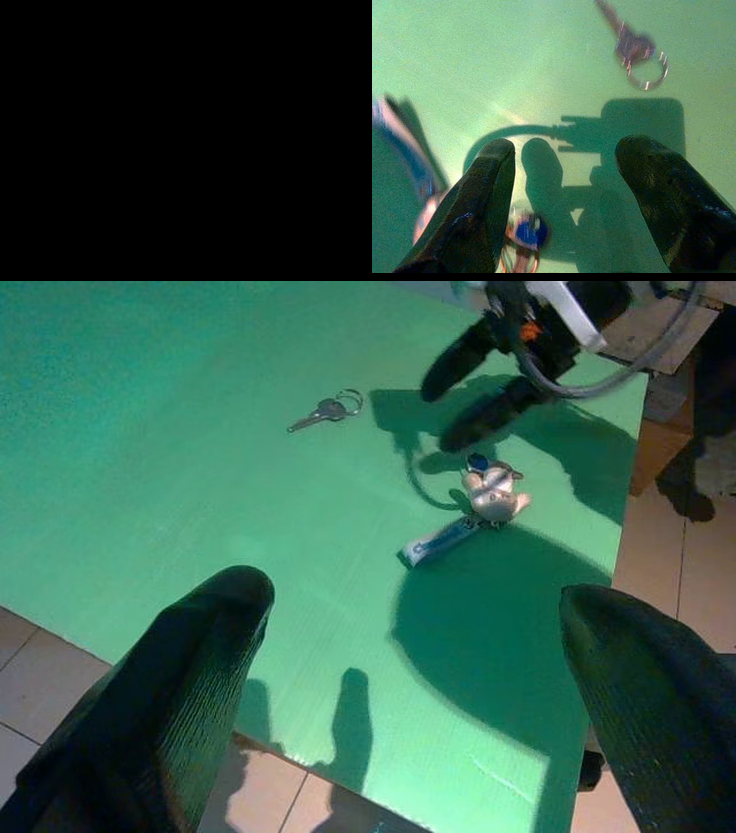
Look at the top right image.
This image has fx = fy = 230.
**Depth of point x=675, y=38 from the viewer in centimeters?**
12.3 cm

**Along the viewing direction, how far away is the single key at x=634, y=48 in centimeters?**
12.5 cm

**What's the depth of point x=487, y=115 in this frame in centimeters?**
13.3 cm

